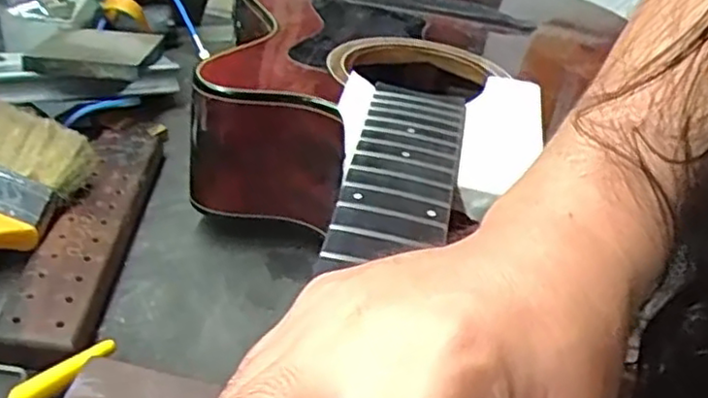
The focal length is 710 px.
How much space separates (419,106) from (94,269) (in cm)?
22.4

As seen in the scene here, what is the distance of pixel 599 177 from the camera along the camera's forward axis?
0.846 feet

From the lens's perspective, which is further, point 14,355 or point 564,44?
point 564,44

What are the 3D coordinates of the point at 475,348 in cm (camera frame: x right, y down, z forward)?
(2.9, 3.6, 17.4)

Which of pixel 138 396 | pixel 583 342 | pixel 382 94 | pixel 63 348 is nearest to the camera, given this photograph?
pixel 583 342

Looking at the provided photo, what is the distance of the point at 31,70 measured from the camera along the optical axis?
591 mm

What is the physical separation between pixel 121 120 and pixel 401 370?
51.1 cm

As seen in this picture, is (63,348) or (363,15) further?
(363,15)

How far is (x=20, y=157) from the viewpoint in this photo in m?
0.46

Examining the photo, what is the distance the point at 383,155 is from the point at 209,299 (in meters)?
0.15

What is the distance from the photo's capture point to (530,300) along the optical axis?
0.20 metres

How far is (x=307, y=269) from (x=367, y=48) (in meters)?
0.17

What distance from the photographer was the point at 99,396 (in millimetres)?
340

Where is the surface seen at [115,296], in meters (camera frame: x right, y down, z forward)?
(-0.151, 0.062, 0.437)

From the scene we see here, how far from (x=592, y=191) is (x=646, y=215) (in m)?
0.02

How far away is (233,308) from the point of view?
1.448ft

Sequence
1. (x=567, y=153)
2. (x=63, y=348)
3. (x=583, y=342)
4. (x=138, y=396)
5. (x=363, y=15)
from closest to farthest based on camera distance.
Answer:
(x=583, y=342), (x=567, y=153), (x=138, y=396), (x=63, y=348), (x=363, y=15)

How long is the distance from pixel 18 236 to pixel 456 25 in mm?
375

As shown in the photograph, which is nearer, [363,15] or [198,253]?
[198,253]

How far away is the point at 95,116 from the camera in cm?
60.4

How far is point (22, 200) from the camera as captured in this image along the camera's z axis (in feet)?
1.45

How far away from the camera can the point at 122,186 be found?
51.1cm

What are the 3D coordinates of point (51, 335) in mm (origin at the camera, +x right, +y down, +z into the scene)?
(-169, 76, 381)
